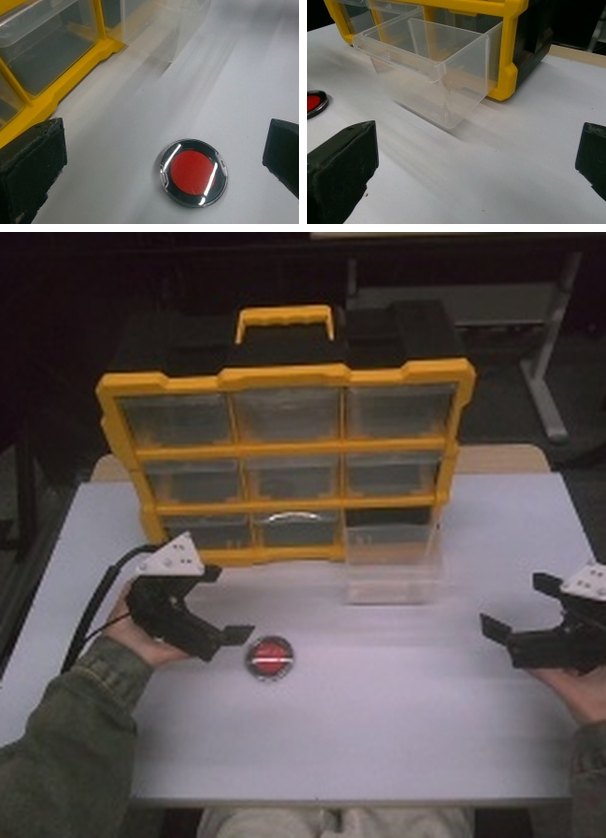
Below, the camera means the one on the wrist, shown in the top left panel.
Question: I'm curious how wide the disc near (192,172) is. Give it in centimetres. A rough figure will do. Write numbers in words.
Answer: Six centimetres

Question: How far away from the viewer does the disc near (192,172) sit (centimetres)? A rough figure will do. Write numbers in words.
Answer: Eighteen centimetres

